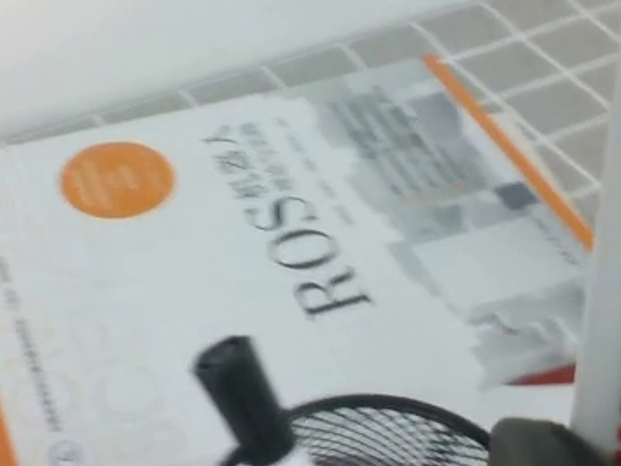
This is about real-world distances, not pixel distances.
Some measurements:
Give me the direct distance from point <123, 81> to point <480, 387>. Round it.
=> 24 cm
Depth to point <0, 218>, please. Round it.
=> 45 cm
At what distance from the camera does point <375, 368> appear? Round it.
=> 40 cm
Camera distance of point <278, 113>? Round it.
=> 51 cm
